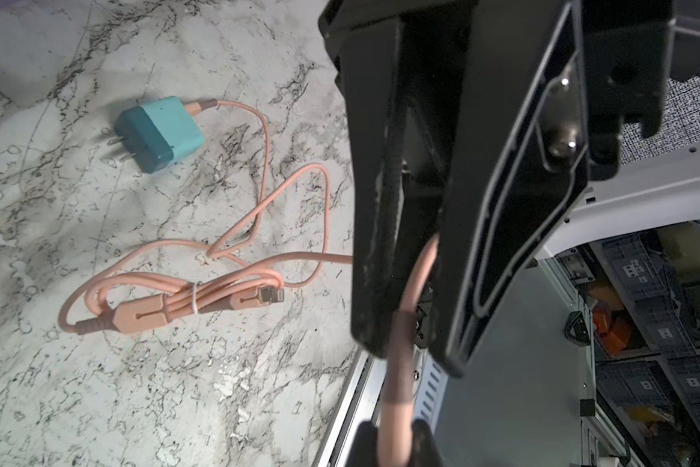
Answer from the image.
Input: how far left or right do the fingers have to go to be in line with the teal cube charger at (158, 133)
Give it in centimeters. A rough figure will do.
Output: left 16 cm
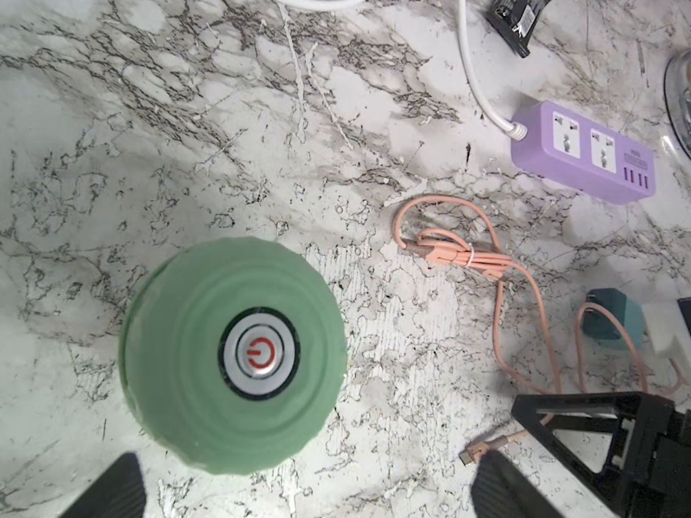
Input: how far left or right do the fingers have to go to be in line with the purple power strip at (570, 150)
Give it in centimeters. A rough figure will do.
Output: right 23 cm
